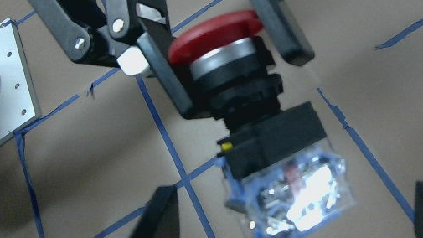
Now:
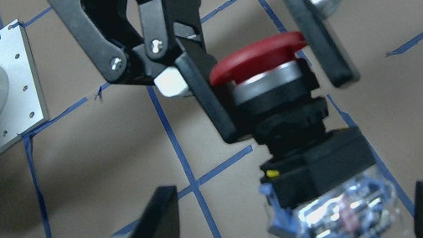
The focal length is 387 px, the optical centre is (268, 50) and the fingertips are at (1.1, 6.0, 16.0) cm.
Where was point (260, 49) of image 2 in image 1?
[216, 25]
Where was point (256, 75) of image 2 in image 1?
[211, 51]
